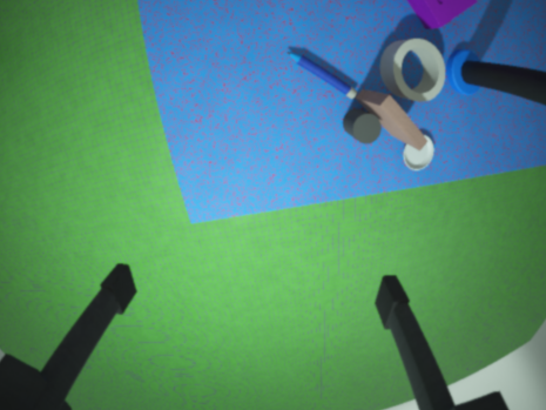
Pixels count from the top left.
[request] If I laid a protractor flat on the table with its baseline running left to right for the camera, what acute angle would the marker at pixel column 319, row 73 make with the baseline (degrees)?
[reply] about 30°
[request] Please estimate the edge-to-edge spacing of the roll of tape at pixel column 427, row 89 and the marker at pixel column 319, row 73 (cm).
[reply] about 5.6 cm
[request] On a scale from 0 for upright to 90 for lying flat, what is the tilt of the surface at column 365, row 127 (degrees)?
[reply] about 90°
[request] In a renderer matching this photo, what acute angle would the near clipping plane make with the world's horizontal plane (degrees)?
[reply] about 28°
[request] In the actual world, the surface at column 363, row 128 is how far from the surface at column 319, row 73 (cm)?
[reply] about 10.8 cm
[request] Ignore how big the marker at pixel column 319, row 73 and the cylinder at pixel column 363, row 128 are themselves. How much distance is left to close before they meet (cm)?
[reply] about 2.0 cm
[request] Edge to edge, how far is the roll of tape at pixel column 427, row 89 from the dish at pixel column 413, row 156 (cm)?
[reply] about 6.9 cm
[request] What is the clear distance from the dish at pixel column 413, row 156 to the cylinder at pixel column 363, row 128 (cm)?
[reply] about 8.3 cm
